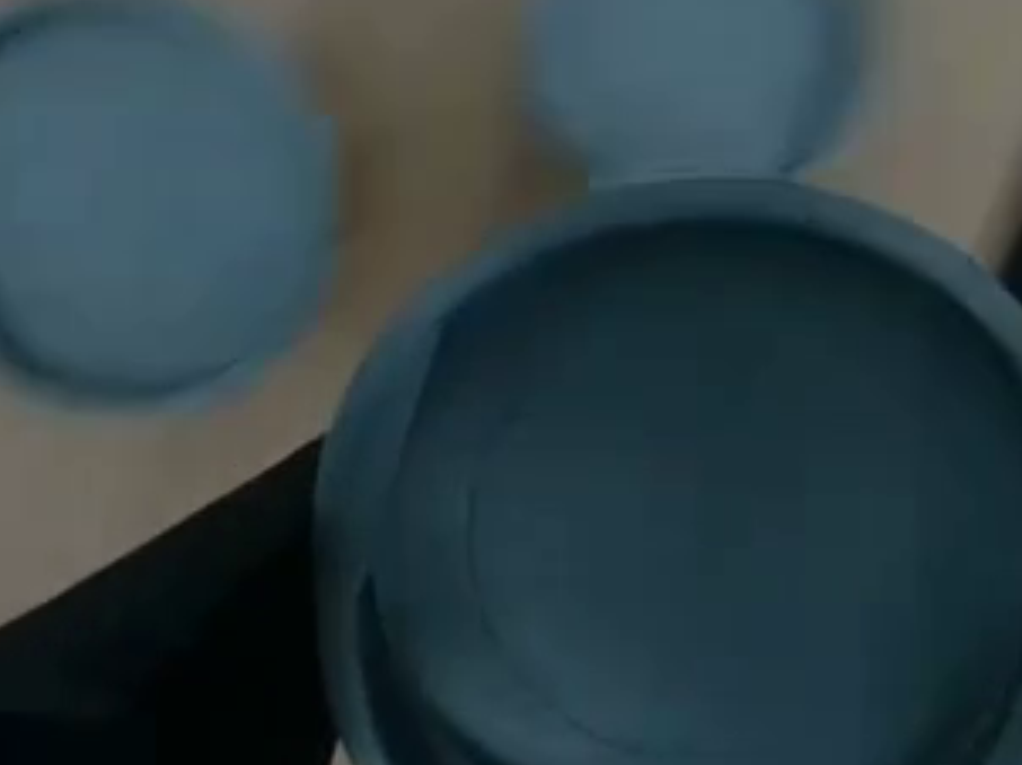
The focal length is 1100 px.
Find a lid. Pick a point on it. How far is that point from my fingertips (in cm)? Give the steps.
Where the fingertips would meet: pixel (697, 493), depth ≈ 11.0 cm
Lid: pixel (698, 25), depth ≈ 20.0 cm
Ahead = object depth - fingertip depth = 20.0 - 11.0 = 9.0 cm
Right of the fingertips ≈ 0.9 cm
Down from the fingertips ≈ -6.9 cm
Straight-line distance = √(ahead² + right² + down²) = √(9.0² + 0.9² + (-6.9)²) = 11.4 cm
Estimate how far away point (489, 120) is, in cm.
22.4
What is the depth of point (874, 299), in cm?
9.5
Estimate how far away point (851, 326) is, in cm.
9.7
